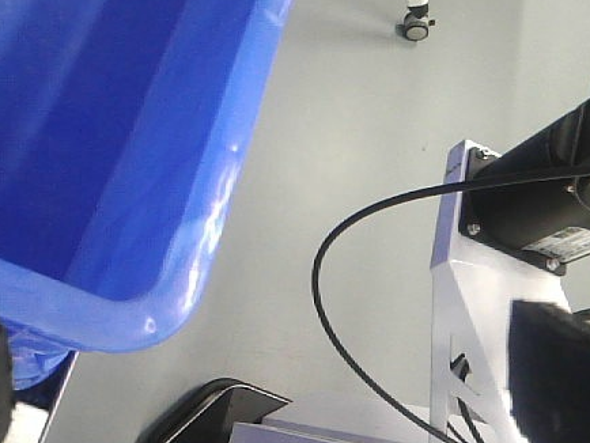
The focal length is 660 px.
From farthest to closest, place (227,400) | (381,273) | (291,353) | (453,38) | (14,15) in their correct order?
(453,38) → (381,273) → (291,353) → (227,400) → (14,15)

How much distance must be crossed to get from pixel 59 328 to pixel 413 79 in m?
1.438

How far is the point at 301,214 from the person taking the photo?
51.09 inches

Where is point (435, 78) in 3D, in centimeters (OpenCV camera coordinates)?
(32.6, -33.4, 156.5)

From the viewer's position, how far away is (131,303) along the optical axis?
0.198 meters

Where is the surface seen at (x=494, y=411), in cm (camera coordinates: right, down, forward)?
(13.8, 13.1, 48.0)

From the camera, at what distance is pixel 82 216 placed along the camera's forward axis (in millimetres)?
367

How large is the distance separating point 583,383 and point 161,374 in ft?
3.433

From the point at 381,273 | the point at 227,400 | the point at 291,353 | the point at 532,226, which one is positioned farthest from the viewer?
the point at 381,273

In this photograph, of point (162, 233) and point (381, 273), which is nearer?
point (162, 233)

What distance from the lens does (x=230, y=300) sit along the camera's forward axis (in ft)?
3.862

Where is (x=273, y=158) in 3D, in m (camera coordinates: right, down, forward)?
(-0.042, -0.125, 1.314)

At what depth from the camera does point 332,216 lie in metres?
1.323

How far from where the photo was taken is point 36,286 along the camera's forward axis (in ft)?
0.605

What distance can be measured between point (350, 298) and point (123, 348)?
3.629ft

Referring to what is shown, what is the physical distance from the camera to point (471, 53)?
1639 millimetres

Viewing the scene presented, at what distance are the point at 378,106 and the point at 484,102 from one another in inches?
11.72

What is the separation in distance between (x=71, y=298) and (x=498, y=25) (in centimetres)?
170.9

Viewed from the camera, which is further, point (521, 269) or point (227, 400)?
point (227, 400)

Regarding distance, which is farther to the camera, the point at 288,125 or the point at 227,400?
the point at 288,125

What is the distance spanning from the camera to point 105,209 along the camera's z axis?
0.365 metres

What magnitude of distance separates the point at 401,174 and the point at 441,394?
941mm

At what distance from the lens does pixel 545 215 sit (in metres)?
0.445
